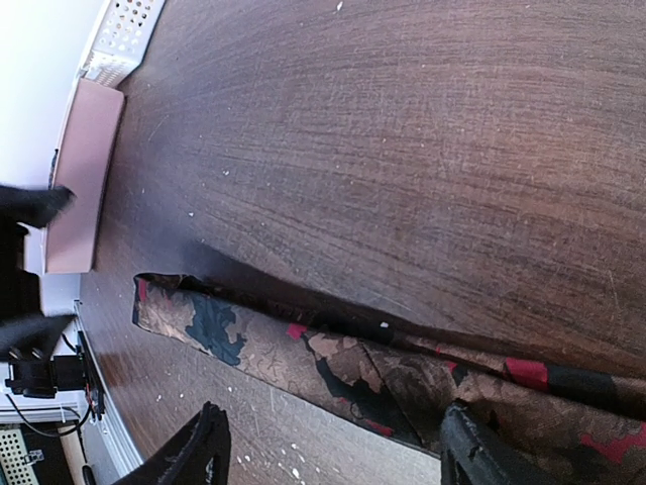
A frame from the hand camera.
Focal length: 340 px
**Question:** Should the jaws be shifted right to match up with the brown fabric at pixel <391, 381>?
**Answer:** yes

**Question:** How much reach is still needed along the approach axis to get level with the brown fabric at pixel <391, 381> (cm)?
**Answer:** about 1.0cm

